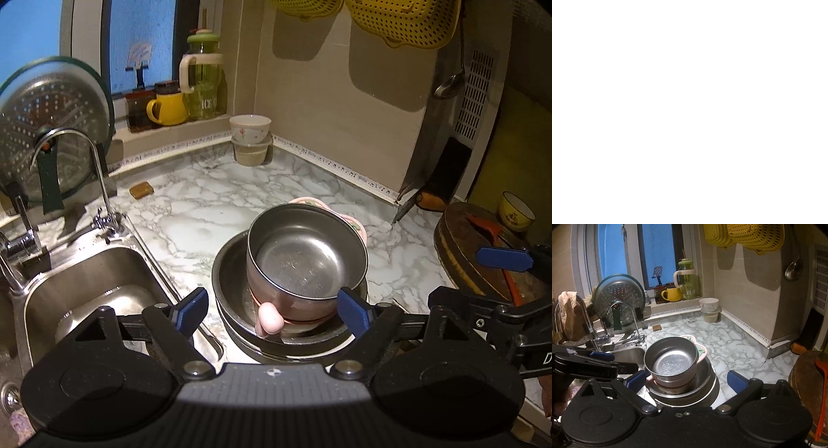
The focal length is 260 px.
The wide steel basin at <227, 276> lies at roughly 313 millimeters from the camera.
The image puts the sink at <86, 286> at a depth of 430 millimeters.
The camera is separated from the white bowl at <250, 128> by 613 millimeters.
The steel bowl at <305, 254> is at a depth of 295 millimeters.
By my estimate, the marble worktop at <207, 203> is 542 millimeters from the camera.
